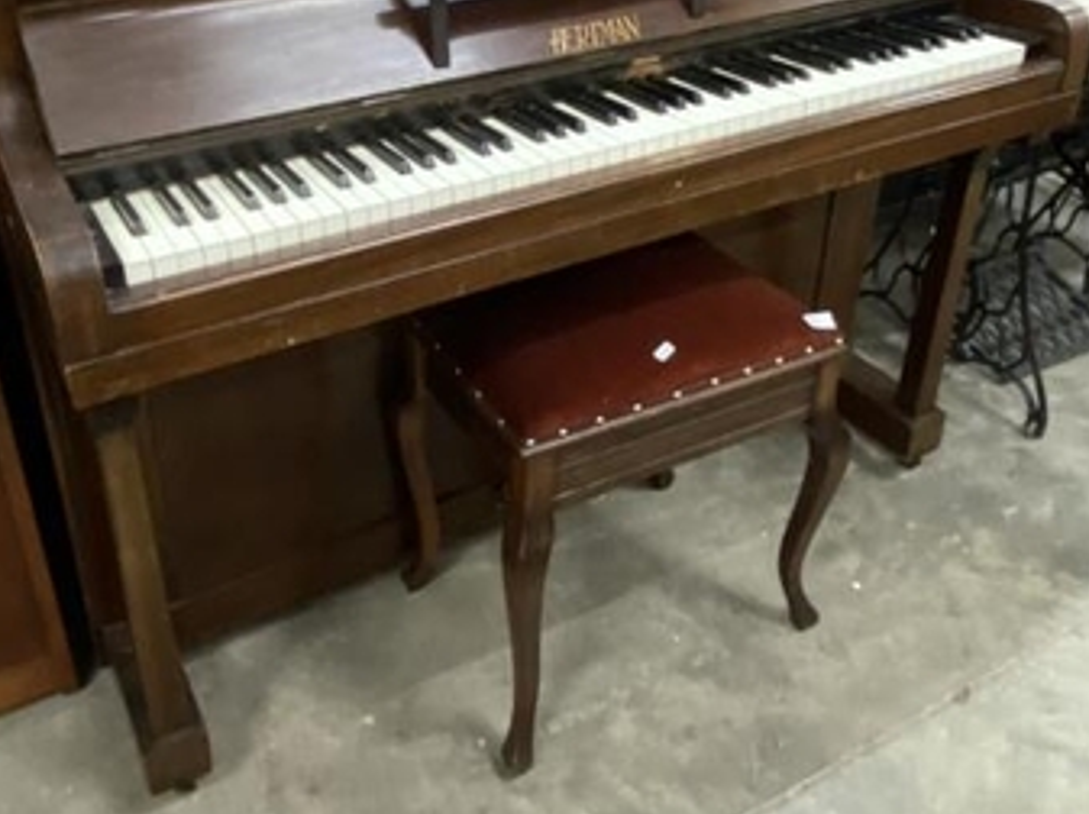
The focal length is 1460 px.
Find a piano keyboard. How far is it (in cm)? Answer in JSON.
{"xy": [502, 143], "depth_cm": 172.7}
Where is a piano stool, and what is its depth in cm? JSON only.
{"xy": [615, 408], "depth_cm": 174.9}
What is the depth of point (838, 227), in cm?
245.0
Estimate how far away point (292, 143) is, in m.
1.701
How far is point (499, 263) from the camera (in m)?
1.683
